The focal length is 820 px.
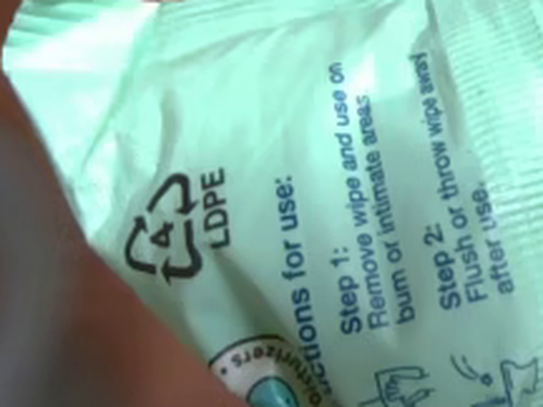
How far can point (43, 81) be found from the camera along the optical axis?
0.303 ft

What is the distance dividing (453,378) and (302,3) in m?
0.04

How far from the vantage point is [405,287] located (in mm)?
74

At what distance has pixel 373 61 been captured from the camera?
8.0 cm

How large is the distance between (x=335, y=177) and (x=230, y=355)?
0.063 feet

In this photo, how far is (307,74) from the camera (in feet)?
0.27

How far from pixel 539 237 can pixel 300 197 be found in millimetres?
22

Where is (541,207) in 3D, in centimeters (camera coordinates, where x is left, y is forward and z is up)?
(-2.5, 7.2, 0.0)

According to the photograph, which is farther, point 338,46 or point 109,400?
point 109,400

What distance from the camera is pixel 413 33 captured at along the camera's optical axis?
3.18 inches

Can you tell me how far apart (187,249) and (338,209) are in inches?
0.59

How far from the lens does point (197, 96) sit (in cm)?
8.5

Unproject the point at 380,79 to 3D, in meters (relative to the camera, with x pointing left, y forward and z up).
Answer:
(-0.011, 0.079, 0.012)

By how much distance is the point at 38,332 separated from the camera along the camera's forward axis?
0.28 metres

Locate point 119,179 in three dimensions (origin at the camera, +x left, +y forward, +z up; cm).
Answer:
(1.4, 8.5, 0.2)

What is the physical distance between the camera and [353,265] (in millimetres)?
76

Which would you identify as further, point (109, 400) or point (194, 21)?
point (109, 400)

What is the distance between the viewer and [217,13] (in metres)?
0.09

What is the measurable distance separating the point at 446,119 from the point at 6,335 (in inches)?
9.13

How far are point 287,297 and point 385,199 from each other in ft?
0.04
